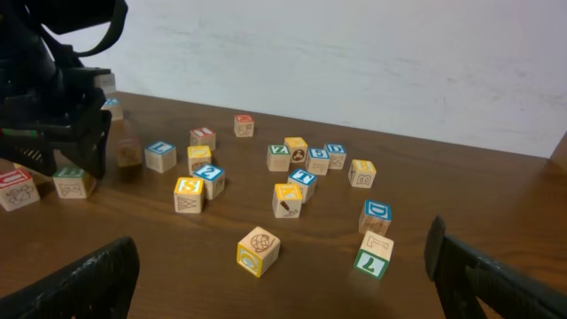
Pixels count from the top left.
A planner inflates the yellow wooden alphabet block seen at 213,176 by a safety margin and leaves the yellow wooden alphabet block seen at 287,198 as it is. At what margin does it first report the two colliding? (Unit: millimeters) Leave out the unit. 67
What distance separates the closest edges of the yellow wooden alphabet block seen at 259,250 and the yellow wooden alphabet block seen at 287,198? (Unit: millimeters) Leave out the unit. 57
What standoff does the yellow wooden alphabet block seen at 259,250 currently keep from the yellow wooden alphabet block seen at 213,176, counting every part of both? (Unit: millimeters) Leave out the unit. 93
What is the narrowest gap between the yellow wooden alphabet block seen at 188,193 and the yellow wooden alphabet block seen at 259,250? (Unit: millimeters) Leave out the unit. 80
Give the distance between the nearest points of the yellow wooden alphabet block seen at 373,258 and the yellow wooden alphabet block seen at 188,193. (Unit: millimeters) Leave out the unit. 179
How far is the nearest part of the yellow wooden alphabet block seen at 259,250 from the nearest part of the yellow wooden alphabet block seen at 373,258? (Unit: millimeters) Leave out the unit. 81
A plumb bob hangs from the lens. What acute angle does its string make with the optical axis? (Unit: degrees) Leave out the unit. 59
